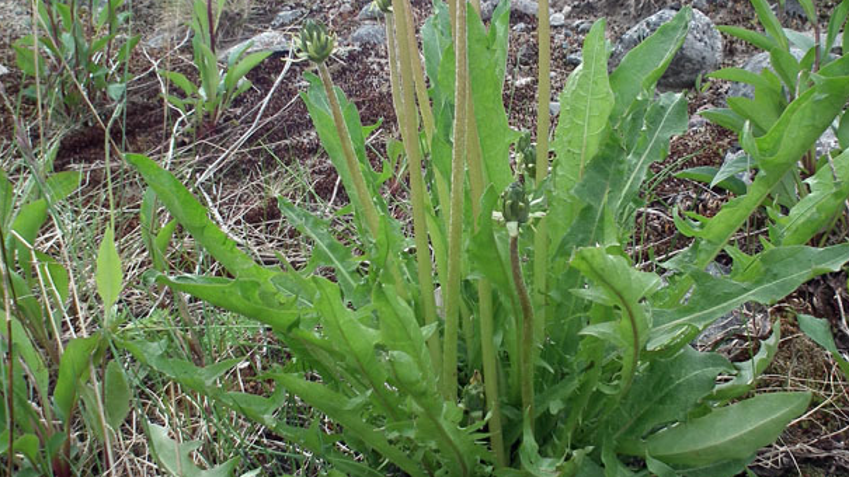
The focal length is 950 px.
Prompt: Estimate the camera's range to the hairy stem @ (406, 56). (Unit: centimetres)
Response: 37

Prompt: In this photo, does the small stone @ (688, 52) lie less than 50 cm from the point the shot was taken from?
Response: no

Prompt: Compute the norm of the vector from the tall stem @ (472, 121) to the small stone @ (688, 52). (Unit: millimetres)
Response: 459

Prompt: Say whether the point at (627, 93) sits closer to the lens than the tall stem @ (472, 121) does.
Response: no

